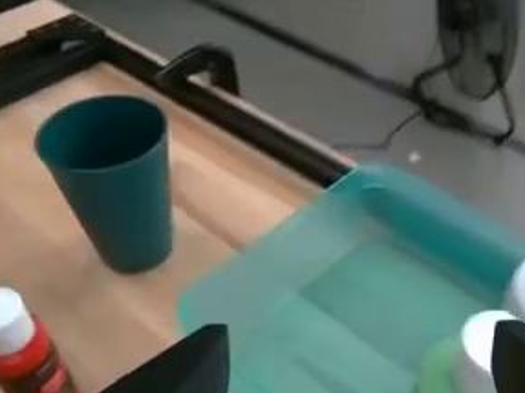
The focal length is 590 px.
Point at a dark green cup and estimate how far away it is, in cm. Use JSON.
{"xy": [103, 139], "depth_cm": 40.9}
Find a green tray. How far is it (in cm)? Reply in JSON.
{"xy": [363, 280], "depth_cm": 42.8}
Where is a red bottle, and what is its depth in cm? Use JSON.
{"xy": [17, 348], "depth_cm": 29.1}
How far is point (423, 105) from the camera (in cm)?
208.1
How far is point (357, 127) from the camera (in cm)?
201.0
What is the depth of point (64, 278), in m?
0.43
